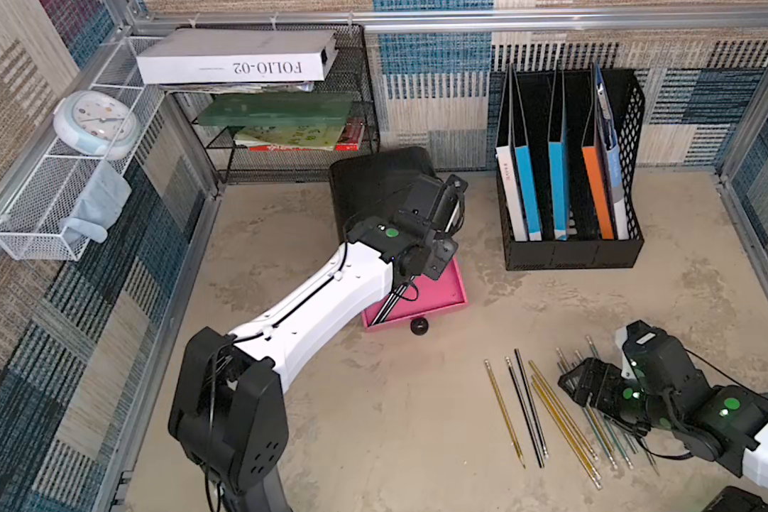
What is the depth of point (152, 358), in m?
1.012
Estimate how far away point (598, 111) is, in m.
0.904
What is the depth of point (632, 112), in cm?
103.6
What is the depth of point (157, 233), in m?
1.055
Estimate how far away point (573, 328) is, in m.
0.986
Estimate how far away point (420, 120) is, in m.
1.160
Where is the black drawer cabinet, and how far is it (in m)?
(359, 198), 0.975 m
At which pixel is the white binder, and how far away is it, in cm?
(508, 172), 88.2 cm
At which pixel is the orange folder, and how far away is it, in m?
(590, 153), 0.872 m
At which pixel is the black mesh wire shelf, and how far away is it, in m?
(245, 132), 1.016 m
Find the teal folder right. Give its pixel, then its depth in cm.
(558, 148), 85.3 cm
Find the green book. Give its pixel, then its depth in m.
(321, 107), 1.045 m
